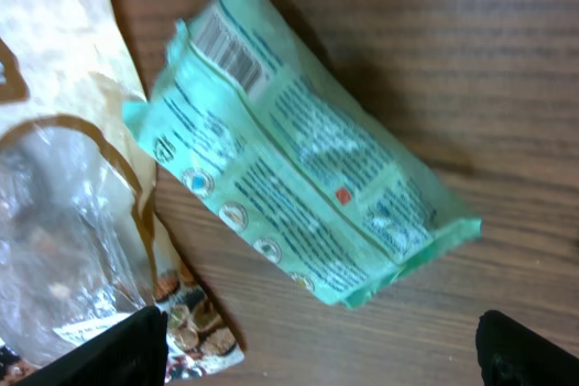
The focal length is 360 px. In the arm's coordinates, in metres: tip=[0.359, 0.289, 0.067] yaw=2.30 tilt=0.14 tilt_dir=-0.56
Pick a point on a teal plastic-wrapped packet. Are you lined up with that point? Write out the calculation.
Teal plastic-wrapped packet: pixel (251, 124)
Going straight down, the gripper lands at: (345, 241)
Gap right in the image ~ -0.034 m
Gap up in the image ~ 0.040 m
Image right, in the arm's axes = (cos(yaw), sin(yaw)) = (cos(2.30), sin(2.30)) = (-0.666, 0.746)
Image up, in the arm's axes = (-sin(yaw), cos(yaw)) = (-0.746, -0.666)
Move = gap right * image right + gap up * image up = -0.034 * (-0.666, 0.746) + 0.040 * (-0.746, -0.666) = (-0.007, -0.052) m
Target = tip + move = (0.359, 0.289) + (-0.007, -0.052) = (0.352, 0.237) m
Length of the move = sqrt((-0.007)**2 + (-0.052)**2) = 0.052 m
Lined up (within 0.02 m)? 0.052 >= 0.02, so no
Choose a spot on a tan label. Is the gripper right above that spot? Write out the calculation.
Tan label: pixel (4, 88)
Going straight down, the gripper lands at: (345, 241)
Gap right in the image ~ -0.139 m
Gap up in the image ~ 0.047 m
Image right, in the arm's axes = (cos(yaw), sin(yaw)) = (cos(2.30), sin(2.30)) = (-0.666, 0.746)
Image up, in the arm's axes = (-sin(yaw), cos(yaw)) = (-0.746, -0.666)
Move = gap right * image right + gap up * image up = -0.139 * (-0.666, 0.746) + 0.047 * (-0.746, -0.666) = (0.058, -0.135) m
Target = tip + move = (0.359, 0.289) + (0.058, -0.135) = (0.417, 0.154) m
Length of the move = sqrt(0.058**2 + (-0.135)**2) = 0.147 m
Lined up (within 0.02 m)? 0.147 >= 0.02, so no
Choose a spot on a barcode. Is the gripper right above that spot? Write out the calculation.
Barcode: pixel (217, 42)
Going straight down, the gripper lands at: (345, 241)
Gap right in the image ~ -0.043 m
Gap up in the image ~ 0.066 m
Image right, in the arm's axes = (cos(yaw), sin(yaw)) = (cos(2.30), sin(2.30)) = (-0.666, 0.746)
Image up, in the arm's axes = (-sin(yaw), cos(yaw)) = (-0.746, -0.666)
Move = gap right * image right + gap up * image up = -0.043 * (-0.666, 0.746) + 0.066 * (-0.746, -0.666) = (-0.021, -0.076) m
Target = tip + move = (0.359, 0.289) + (-0.021, -0.076) = (0.338, 0.213) m
Length of the move = sqrt((-0.021)**2 + (-0.076)**2) = 0.079 m
Lined up (within 0.02 m)? 0.079 >= 0.02, so no
